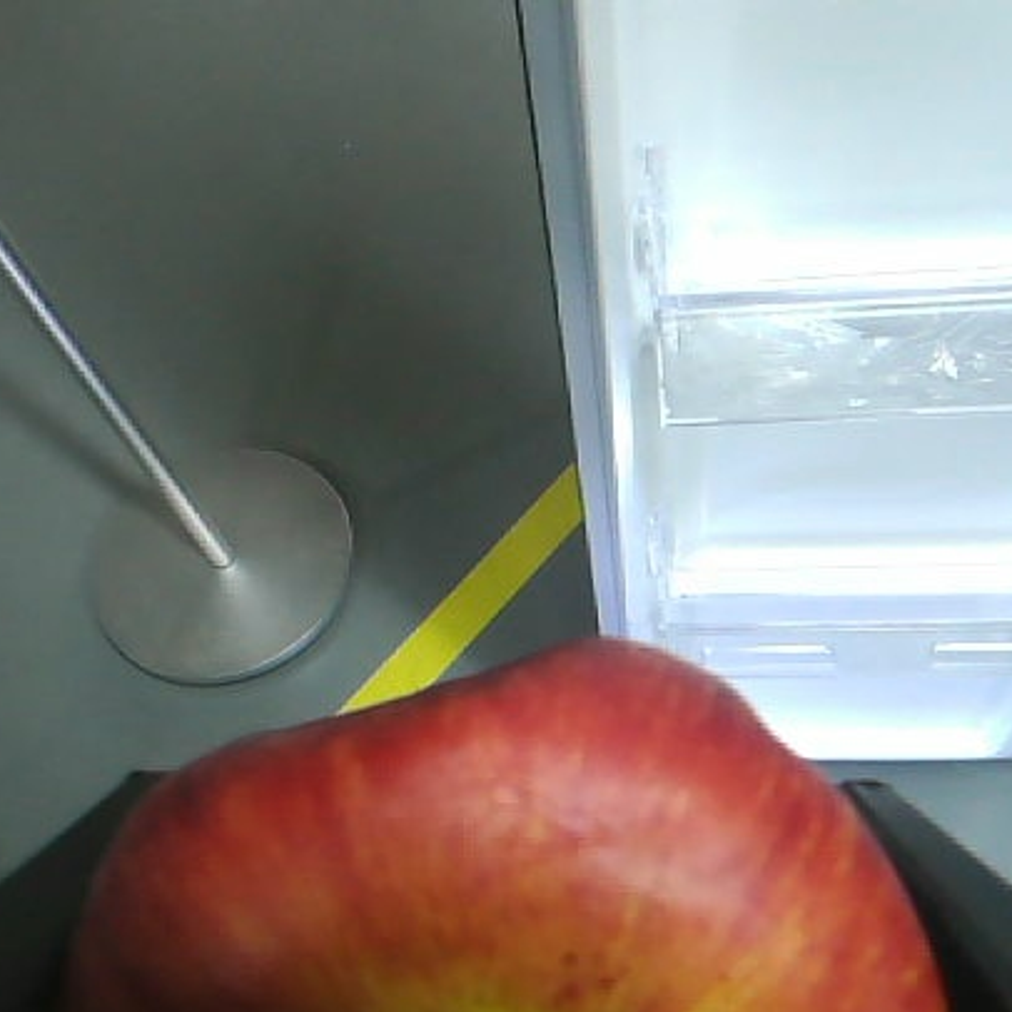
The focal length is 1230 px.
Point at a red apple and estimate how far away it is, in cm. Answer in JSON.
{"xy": [522, 921], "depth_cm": 8.1}
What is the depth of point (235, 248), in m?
1.54
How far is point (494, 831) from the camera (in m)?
0.08
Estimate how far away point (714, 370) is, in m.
0.48
